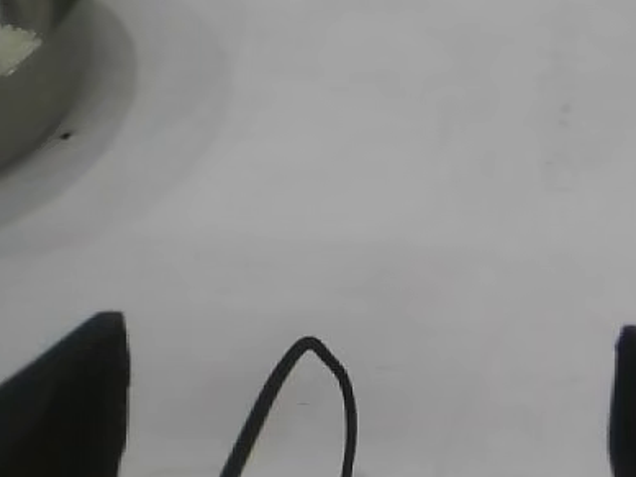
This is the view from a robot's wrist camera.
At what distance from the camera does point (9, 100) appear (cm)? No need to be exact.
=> 39
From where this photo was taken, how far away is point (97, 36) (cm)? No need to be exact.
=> 51
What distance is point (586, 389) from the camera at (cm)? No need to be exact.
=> 34
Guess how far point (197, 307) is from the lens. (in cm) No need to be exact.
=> 38
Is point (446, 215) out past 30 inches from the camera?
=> No
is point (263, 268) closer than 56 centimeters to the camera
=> Yes
